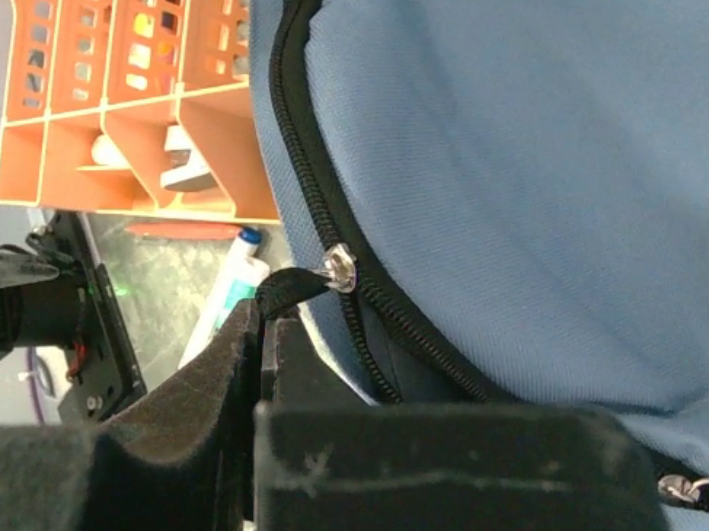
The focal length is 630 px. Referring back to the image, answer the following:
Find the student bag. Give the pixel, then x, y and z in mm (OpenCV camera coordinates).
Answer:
(615, 106), at (82, -50, 205)

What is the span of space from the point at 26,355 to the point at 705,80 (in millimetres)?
603

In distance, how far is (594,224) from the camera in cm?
20.0

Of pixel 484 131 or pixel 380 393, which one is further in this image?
pixel 484 131

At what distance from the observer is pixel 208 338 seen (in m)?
0.41

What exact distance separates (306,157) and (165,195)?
0.26 metres

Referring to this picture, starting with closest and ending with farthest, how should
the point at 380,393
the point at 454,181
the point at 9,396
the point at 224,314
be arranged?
1. the point at 380,393
2. the point at 454,181
3. the point at 224,314
4. the point at 9,396

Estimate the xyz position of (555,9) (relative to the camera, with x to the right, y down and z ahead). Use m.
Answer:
(0.066, -0.084, 0.210)

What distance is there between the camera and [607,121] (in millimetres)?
205

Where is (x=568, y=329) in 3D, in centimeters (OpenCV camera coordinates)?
(6.0, 1.8, 18.7)

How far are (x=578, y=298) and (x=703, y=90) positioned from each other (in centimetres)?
7.4

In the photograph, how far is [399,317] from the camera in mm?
170

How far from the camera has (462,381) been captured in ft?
0.56

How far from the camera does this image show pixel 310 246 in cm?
17.2

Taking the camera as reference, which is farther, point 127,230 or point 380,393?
point 127,230

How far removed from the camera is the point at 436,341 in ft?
0.56

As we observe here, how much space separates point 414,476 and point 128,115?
38.9 centimetres

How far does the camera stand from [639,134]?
0.20 meters
